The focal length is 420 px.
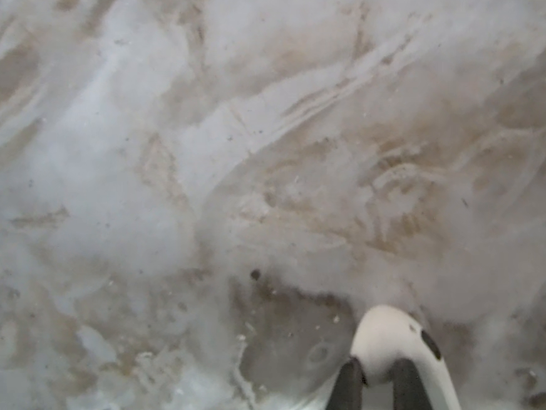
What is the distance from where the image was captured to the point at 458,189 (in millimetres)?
93

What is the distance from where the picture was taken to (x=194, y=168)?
0.385 ft

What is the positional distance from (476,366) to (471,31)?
0.08 metres

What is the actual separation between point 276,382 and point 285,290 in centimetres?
2.5

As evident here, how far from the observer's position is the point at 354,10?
9.3 cm

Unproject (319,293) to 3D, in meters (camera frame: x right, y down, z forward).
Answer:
(0.013, 0.021, 0.112)

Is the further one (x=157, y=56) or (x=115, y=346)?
(x=115, y=346)

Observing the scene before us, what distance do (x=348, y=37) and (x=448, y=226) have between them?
4.9 centimetres

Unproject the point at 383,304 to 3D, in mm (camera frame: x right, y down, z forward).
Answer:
(28, 23, 106)

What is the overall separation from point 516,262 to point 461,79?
0.04 meters

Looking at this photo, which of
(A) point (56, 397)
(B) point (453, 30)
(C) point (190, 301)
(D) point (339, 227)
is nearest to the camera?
(B) point (453, 30)

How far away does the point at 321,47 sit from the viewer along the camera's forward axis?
98mm

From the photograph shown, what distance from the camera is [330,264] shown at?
10.9cm

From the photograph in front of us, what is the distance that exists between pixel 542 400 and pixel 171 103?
0.12 meters

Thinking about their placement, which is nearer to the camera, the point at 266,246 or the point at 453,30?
the point at 453,30

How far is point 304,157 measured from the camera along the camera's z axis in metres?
0.10

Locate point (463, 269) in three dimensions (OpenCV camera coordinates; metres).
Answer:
(0.046, 0.015, 0.097)

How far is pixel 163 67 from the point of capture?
0.374 feet

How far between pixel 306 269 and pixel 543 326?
0.06m

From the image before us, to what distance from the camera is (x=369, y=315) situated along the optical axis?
108 mm

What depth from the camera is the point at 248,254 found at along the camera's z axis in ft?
0.38

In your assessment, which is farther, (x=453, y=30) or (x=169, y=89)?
(x=169, y=89)

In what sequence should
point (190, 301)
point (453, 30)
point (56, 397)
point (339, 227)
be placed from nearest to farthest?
1. point (453, 30)
2. point (339, 227)
3. point (190, 301)
4. point (56, 397)
